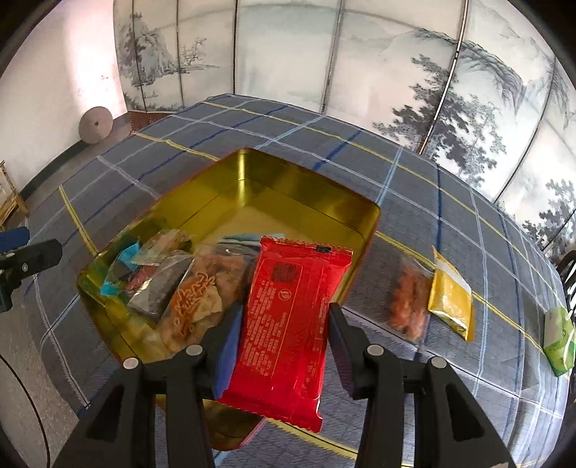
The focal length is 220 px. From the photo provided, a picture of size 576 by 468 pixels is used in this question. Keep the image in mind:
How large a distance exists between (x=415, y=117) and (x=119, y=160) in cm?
99.0

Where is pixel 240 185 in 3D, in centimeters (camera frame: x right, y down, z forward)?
(-5.4, -7.9, 26.7)

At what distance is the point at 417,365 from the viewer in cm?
6.6

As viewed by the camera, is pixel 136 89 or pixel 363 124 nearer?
pixel 363 124

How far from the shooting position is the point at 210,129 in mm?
378

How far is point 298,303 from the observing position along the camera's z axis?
0.374 feet

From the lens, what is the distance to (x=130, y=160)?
0.305m

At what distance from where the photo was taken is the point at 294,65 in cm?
75.8

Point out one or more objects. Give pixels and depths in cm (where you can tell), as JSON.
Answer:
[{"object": "orange bag", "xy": [191, 306], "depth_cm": 11.8}, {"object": "green packet", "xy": [558, 335]}, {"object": "gold tin", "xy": [310, 202], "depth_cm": 24.8}, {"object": "yellow packet", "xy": [450, 299], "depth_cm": 17.0}, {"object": "table", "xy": [450, 223], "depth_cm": 27.9}, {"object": "red packet", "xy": [288, 324], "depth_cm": 10.6}]

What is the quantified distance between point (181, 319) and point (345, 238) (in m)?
0.180

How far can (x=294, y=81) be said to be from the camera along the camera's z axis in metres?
0.821

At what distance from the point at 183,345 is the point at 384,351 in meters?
0.103

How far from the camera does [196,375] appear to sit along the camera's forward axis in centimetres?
6.3

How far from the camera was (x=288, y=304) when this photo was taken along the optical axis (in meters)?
0.113

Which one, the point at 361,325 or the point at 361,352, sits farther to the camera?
the point at 361,325

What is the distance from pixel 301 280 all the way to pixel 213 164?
0.164 m

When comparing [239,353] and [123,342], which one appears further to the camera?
[123,342]

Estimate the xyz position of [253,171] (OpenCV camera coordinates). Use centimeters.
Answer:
(-3.7, -9.5, 26.0)
